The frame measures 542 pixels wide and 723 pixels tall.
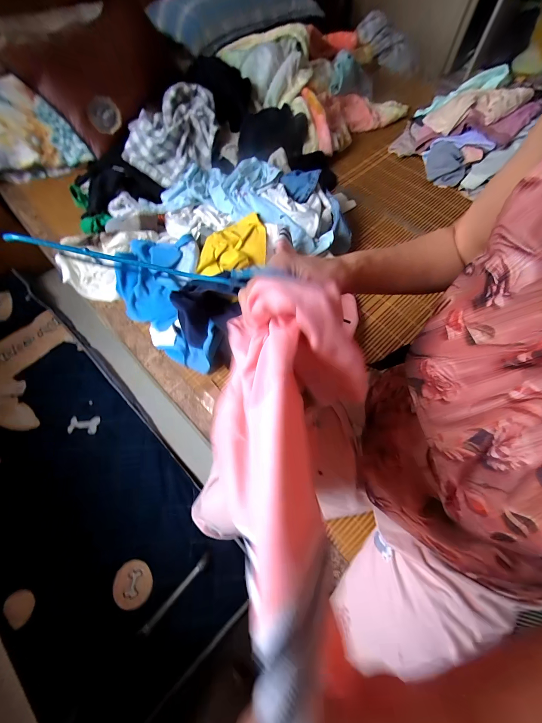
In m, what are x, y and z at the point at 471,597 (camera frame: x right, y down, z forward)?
(0.251, 0.295, 0.352)

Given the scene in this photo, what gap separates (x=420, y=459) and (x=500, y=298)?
195 millimetres

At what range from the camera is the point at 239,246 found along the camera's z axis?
24.52 inches

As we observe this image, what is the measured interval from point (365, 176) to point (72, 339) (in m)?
1.22

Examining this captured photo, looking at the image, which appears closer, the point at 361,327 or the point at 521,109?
the point at 361,327

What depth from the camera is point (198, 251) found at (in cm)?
63.5

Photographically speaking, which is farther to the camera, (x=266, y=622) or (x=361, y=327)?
(x=361, y=327)

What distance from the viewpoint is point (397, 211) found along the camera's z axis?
76.9cm

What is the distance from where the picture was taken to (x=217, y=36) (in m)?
1.03

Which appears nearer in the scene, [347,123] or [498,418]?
[498,418]

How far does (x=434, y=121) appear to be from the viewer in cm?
78.8

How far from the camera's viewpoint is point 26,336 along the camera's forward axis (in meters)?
1.13

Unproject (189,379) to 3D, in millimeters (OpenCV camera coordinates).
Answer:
(-171, 37, 590)

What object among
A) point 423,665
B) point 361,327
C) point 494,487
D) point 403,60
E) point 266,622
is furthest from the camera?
point 403,60

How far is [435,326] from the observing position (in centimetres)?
29.4

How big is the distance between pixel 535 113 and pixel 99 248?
1.16 m

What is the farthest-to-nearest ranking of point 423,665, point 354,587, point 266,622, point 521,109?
point 521,109 > point 354,587 > point 423,665 > point 266,622

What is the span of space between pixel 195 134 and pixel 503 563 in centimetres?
98.5

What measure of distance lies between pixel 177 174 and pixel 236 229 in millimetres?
242

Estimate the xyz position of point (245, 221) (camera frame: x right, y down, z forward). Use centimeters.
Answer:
(-5.7, -31.5, 63.4)

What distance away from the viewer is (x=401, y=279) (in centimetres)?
34.2

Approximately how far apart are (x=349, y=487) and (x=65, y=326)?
1.25 meters

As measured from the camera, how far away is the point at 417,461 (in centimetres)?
32.9
